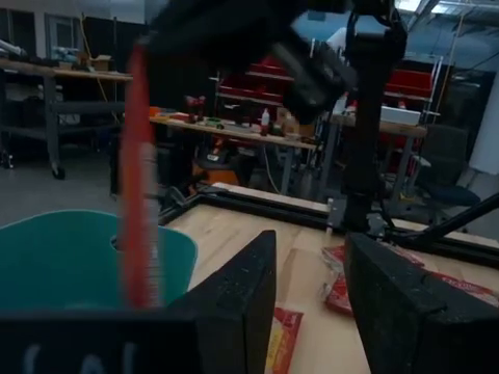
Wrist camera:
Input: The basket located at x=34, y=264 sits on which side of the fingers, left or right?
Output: left
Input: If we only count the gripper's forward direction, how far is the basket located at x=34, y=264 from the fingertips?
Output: about 209 mm
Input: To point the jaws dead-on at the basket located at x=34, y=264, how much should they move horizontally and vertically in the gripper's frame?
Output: left 277 mm, then down 139 mm
